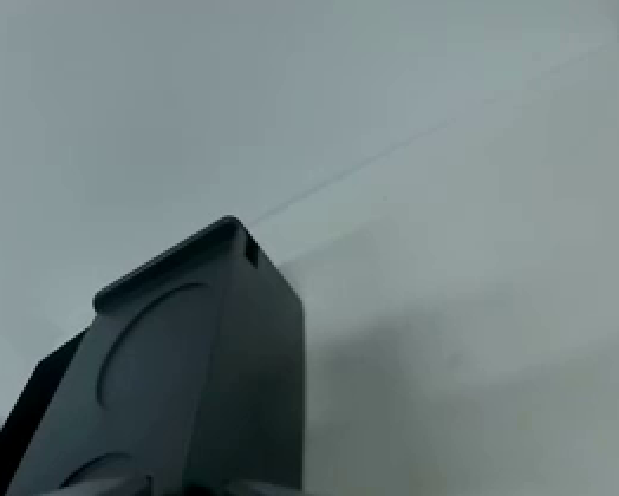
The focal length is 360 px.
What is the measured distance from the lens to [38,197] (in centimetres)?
33.1

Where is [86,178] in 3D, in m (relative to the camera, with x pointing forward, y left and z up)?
(0.327, 0.227, 0.082)

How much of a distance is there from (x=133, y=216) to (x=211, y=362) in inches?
11.24

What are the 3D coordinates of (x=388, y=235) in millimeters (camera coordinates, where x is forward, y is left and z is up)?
(244, -51, 9)

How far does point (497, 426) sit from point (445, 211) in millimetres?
138

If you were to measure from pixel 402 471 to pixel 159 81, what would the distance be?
1.080ft

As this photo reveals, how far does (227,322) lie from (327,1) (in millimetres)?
262

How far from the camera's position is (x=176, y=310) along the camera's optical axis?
0.520 feet

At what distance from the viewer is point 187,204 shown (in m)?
0.354

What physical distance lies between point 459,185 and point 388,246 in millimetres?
65

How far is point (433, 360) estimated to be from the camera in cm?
16.4

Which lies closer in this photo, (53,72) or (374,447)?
(374,447)

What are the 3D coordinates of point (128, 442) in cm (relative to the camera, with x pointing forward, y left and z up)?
(11.0, 6.5, -7.4)

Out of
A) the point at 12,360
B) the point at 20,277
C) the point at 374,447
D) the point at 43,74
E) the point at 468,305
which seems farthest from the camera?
the point at 12,360

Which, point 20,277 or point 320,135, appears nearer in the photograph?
point 320,135

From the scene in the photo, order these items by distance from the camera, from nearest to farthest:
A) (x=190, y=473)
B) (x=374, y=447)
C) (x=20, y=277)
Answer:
(x=190, y=473) < (x=374, y=447) < (x=20, y=277)

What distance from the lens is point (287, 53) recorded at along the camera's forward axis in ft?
0.946

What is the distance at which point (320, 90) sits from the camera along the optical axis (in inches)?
12.08

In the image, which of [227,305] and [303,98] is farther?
[303,98]

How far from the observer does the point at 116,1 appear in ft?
0.809

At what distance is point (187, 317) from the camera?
149 mm

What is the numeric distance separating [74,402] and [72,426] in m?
0.018

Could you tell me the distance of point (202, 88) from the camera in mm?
296
